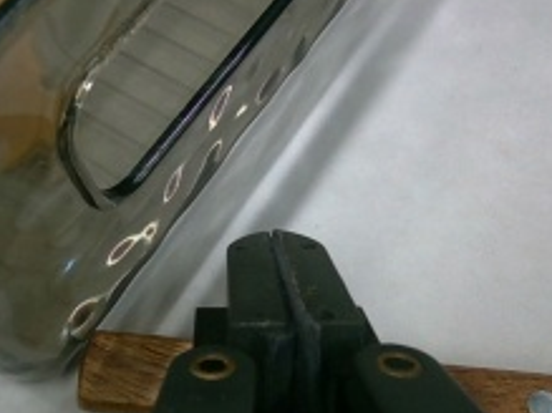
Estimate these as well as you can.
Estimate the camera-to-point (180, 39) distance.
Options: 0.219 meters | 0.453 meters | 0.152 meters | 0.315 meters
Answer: 0.152 meters
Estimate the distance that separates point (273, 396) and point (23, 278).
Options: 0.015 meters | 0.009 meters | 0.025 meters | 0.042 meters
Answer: 0.042 meters
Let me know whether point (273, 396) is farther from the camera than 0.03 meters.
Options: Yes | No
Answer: Yes
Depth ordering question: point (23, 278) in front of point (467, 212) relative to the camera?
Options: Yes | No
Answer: Yes
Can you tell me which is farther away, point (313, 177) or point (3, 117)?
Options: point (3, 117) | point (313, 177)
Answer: point (313, 177)
